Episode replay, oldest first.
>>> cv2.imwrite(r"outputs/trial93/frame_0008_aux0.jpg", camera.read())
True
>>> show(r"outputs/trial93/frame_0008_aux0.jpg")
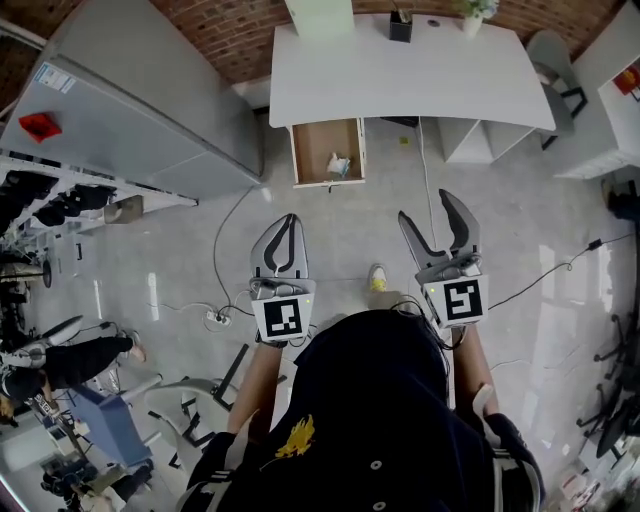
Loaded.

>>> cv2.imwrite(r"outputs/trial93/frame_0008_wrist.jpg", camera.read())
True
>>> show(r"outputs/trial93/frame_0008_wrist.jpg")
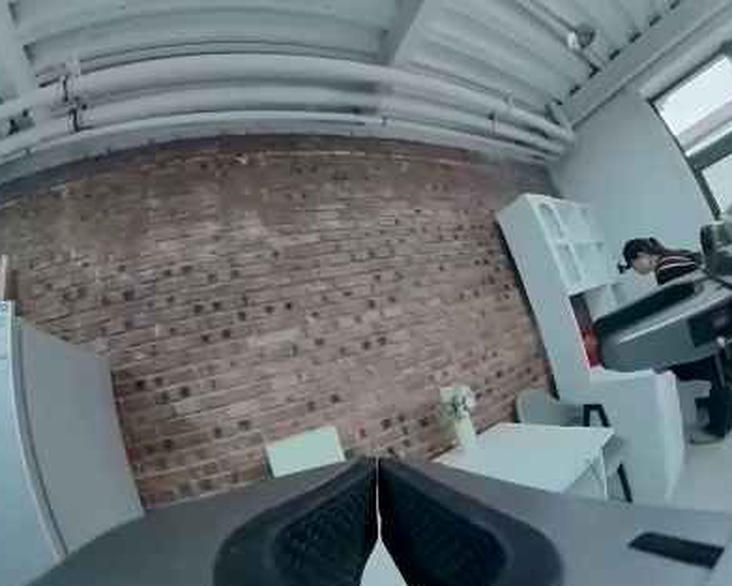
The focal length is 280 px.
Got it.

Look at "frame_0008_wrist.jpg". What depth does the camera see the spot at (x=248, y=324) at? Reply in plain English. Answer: The spot at (x=248, y=324) is at a depth of 1.12 meters.
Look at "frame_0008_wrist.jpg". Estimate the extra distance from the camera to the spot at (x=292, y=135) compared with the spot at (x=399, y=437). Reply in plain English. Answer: The spot at (x=292, y=135) is farther from the camera than the spot at (x=399, y=437) by 0.34 meters.
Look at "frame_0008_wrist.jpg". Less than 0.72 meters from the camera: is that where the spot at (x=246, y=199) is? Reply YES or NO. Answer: NO.
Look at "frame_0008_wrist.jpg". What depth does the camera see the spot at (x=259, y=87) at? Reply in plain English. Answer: The spot at (x=259, y=87) has a depth from the camera of 1.22 meters.
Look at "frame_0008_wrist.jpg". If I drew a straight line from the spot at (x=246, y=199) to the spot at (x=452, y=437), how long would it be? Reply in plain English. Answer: The distance separating the spot at (x=246, y=199) and the spot at (x=452, y=437) is roughly 1.52 meters.
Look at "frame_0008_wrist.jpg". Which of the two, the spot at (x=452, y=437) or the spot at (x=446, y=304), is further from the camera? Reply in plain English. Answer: Of the spot at (x=452, y=437) and the spot at (x=446, y=304), the one with the larger depth is the spot at (x=446, y=304).
